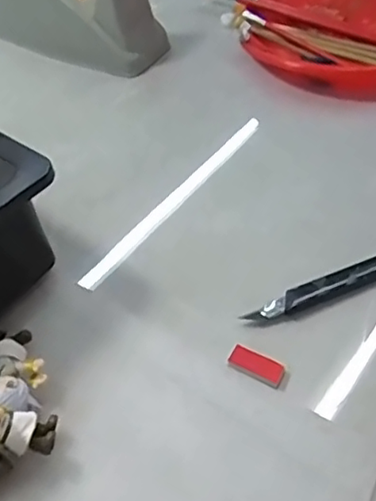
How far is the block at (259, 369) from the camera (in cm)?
37.0
